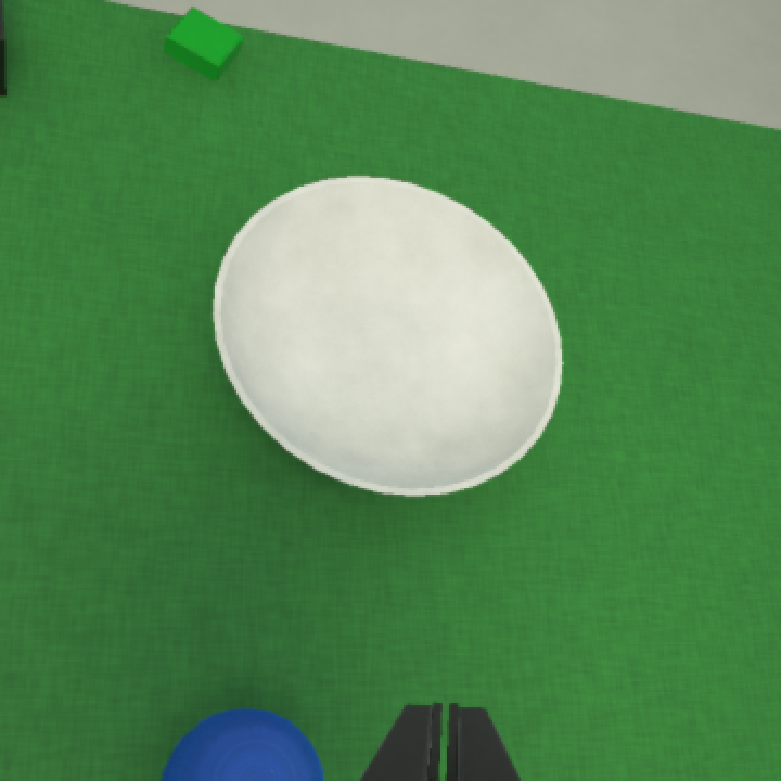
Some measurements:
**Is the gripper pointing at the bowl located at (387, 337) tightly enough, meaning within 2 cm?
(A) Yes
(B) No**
(B)

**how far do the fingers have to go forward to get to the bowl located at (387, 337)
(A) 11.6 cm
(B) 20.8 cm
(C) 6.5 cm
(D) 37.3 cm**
(D)

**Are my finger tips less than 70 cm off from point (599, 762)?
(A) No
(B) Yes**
(B)

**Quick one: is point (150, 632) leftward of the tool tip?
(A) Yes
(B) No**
(A)

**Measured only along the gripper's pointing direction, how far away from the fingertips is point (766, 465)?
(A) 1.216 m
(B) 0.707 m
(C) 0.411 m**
(C)

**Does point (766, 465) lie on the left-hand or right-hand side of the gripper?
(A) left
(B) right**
(B)

